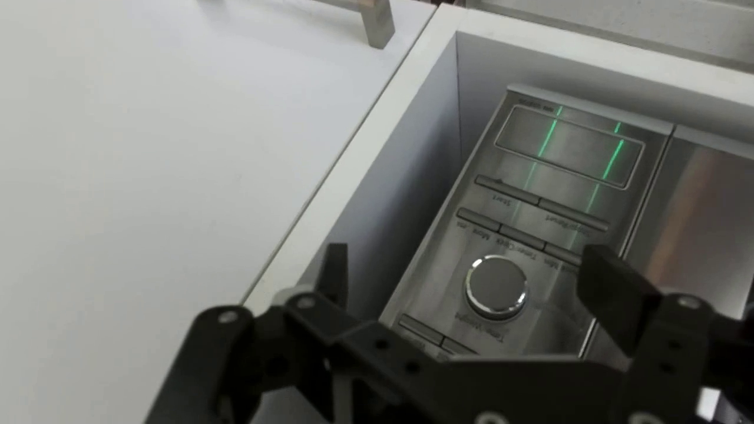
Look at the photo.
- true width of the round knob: 27 millimetres.
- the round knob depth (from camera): 192 millimetres.
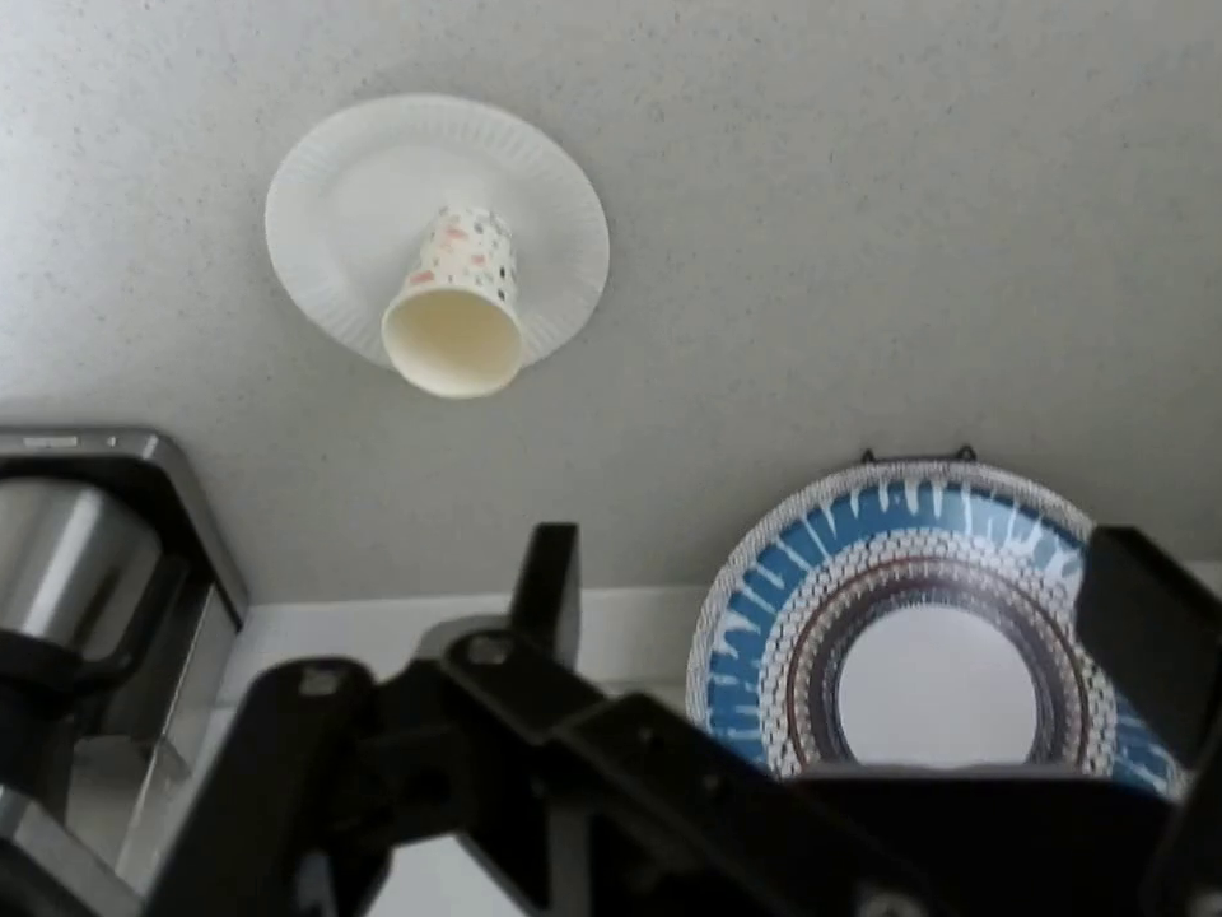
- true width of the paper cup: 77 millimetres.
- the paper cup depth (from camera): 566 millimetres.
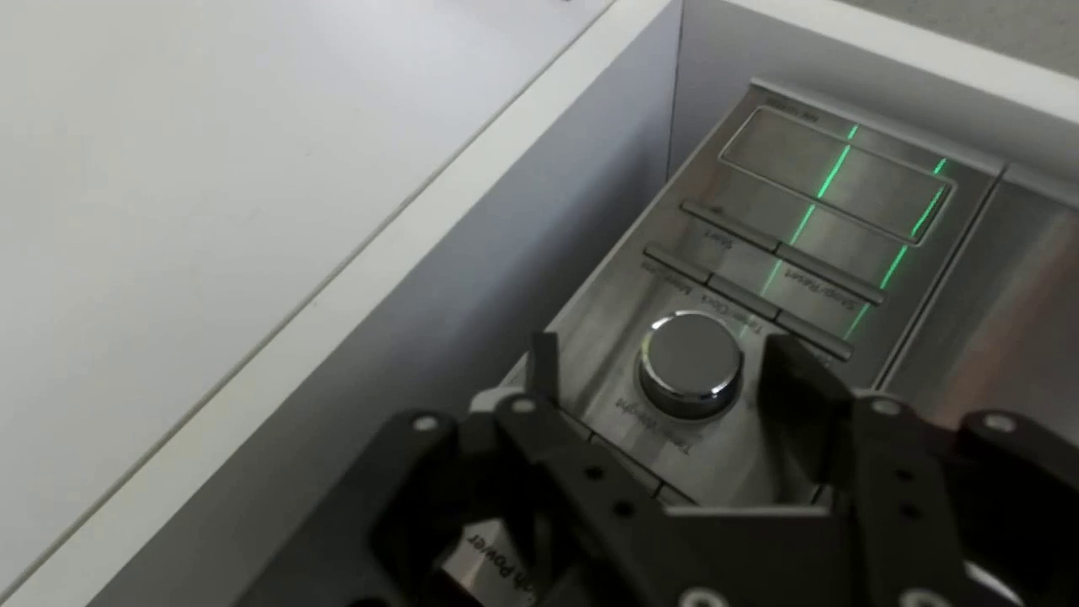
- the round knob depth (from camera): 167 millimetres.
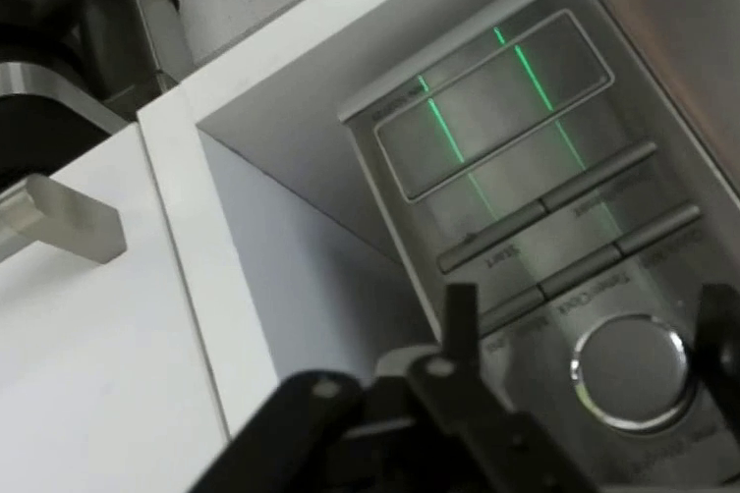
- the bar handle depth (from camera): 206 millimetres.
